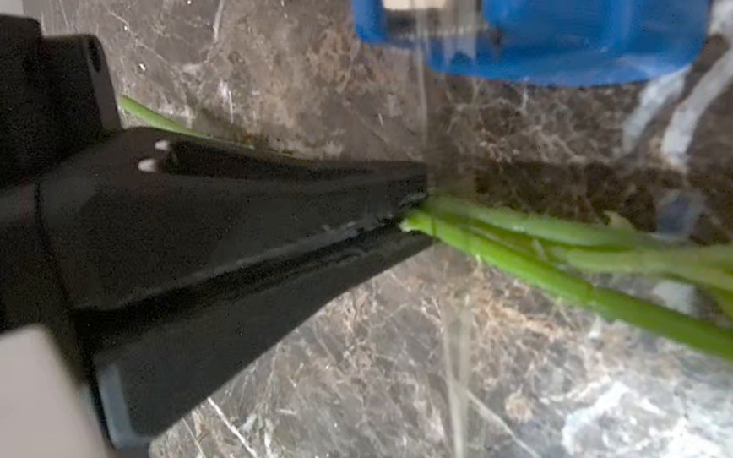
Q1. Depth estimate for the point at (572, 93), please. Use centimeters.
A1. Roughly 11.3 centimeters from the viewpoint.

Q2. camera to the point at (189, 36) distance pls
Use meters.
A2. Its depth is about 0.267 meters.

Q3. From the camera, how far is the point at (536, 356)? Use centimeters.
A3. 13.4 centimeters.

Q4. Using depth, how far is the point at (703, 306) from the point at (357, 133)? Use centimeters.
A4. Just about 11.1 centimeters.

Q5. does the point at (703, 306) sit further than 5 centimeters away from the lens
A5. yes

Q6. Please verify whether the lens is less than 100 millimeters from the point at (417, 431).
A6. no

